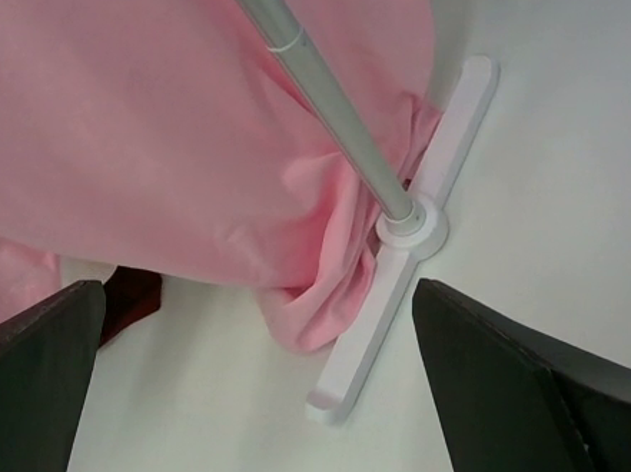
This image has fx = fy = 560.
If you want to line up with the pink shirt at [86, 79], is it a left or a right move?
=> left
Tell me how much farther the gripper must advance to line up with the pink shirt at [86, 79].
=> 178 mm
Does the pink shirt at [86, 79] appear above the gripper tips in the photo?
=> yes
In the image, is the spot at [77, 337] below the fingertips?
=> yes
